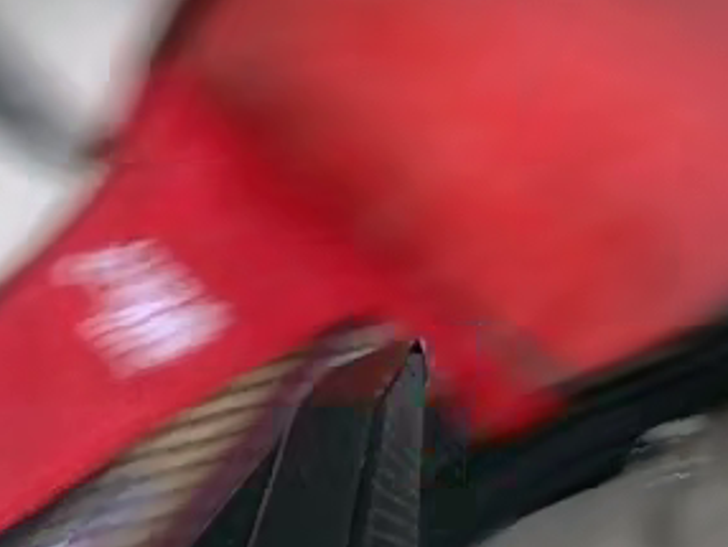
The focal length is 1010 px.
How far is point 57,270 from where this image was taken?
21.8 cm

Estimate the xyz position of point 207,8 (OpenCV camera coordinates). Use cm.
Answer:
(-3.5, -6.0, 23.5)

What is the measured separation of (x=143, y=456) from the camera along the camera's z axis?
0.636 feet

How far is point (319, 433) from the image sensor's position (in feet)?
0.256

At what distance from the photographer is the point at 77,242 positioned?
0.716 feet

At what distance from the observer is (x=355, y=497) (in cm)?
7.2

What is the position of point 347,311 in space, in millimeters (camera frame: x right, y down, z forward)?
(-3, 7, 192)

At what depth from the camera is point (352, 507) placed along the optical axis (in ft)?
0.232

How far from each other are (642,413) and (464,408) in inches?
1.24

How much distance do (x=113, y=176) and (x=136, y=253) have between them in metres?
0.020

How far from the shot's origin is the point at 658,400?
16.3cm

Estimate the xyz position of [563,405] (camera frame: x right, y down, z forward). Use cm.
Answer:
(3.4, 2.3, 16.9)

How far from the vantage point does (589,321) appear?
0.175 metres

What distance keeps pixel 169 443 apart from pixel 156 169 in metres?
0.060

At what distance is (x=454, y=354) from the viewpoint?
0.183 metres
